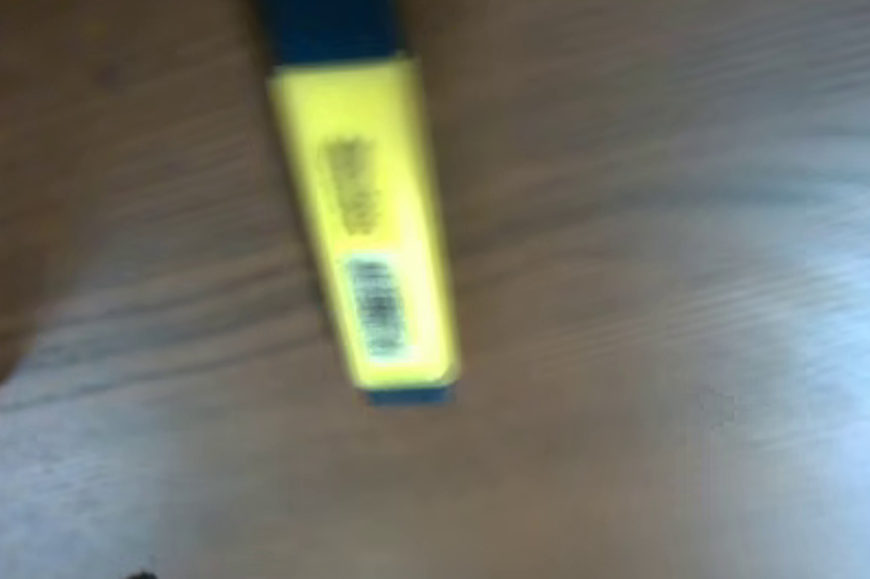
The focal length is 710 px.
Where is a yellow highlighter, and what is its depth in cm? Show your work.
Location: (344, 81)
Edges: (301, 188), (430, 168)
Size in pixels = sqrt((430 - 301)^2 + (188 - 168)^2) = 131 px
Real size: about 2.7 cm
Depth = focal length * real size / size in pixels = 710 * 2.7 / 131 = 14.6 cm
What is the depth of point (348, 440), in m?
0.205
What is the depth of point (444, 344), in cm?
17.2
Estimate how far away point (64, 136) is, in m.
0.156
